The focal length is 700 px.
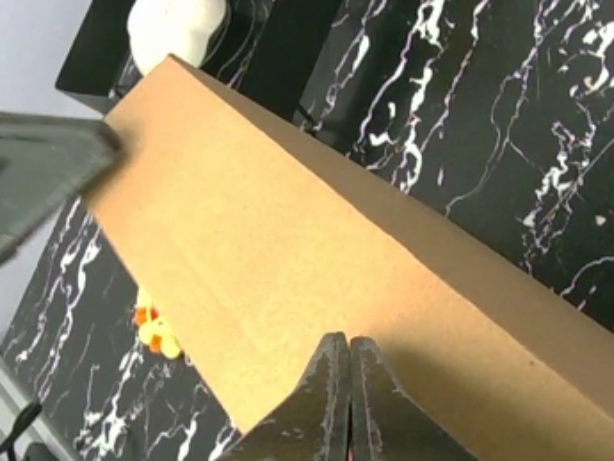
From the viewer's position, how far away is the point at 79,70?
662 millimetres

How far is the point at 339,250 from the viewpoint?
17.3 centimetres

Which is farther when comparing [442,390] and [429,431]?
[442,390]

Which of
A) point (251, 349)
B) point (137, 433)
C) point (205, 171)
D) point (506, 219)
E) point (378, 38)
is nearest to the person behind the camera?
point (251, 349)

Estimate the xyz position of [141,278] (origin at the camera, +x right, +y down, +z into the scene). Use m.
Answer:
(-0.049, 0.015, 0.212)

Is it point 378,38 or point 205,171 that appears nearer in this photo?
point 205,171

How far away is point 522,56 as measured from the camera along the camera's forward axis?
1.259ft

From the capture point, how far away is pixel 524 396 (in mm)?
129

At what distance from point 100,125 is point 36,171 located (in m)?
0.03

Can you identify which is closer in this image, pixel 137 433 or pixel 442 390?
pixel 442 390

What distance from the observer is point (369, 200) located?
0.20 m

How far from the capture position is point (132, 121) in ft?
0.84

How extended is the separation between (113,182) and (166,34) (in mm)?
369

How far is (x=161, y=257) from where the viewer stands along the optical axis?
21.1cm

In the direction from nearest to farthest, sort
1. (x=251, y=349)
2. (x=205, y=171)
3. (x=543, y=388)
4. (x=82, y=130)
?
(x=543, y=388) → (x=251, y=349) → (x=205, y=171) → (x=82, y=130)

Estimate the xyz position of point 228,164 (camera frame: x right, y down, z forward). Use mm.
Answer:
(-23, -20, 214)

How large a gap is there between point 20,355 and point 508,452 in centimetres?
65.7

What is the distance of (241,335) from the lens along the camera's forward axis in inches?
7.03

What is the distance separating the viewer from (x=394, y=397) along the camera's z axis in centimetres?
10.5

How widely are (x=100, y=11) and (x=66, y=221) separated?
0.683 feet

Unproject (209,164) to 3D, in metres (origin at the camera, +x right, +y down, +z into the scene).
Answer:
(-0.030, -0.020, 0.220)

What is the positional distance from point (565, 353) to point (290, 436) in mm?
84

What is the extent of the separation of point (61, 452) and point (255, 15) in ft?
1.31
